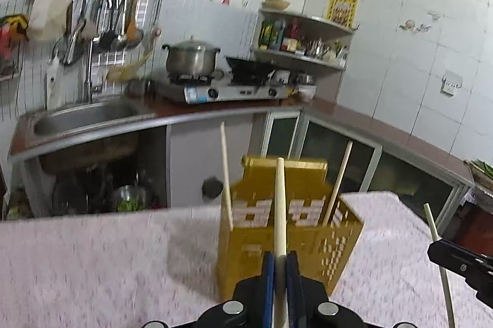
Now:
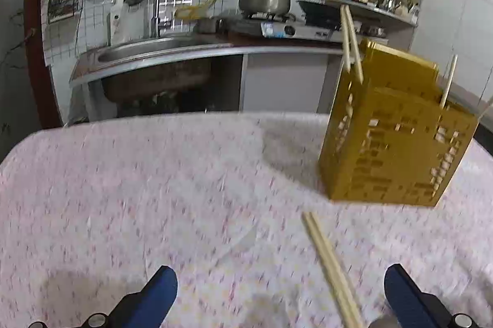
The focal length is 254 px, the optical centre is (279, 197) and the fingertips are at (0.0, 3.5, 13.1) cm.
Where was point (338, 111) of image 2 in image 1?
[222, 231]
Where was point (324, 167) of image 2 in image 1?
[219, 273]
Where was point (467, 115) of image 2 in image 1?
[349, 221]
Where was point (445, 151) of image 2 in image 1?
[329, 254]
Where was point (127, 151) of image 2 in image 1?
[57, 259]
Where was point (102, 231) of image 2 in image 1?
out of view
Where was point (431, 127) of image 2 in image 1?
[306, 244]
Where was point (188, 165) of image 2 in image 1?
[106, 280]
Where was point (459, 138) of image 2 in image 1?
[343, 240]
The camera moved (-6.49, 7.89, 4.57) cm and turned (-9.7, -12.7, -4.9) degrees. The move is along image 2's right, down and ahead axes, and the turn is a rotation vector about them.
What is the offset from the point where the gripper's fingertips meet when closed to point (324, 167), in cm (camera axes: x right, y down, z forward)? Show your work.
In image 1: (219, 273)
Lens distortion: too large to triangulate
Depth ~ 29.3 cm
Right of the camera = (x - centre x) * depth / focal length = (324 - 279) * 29.3 / 254 = 5.2 cm
Down from the camera = (y - centre y) * depth / focal length = (167 - 197) * 29.3 / 254 = -3.5 cm
From the fingertips = (right, down, depth) - fingertips = (5.2, -3.5, 29.3) - (0.0, 3.5, 13.1) = (5.2, -7.0, 16.2) cm
Would closing now pinch that exact spot? no
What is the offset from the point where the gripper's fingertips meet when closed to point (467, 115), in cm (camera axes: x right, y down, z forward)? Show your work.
In image 1: (349, 221)
Lens distortion: too large to triangulate
Depth ~ 20.3 cm
Right of the camera ~ 20.0 cm
Down from the camera ~ -8.7 cm
From the fingertips = (right, down, depth) - fingertips = (20.0, -8.7, 20.3) - (0.0, 3.5, 13.1) = (20.0, -12.2, 7.2) cm
Would closing now pinch that exact spot? no
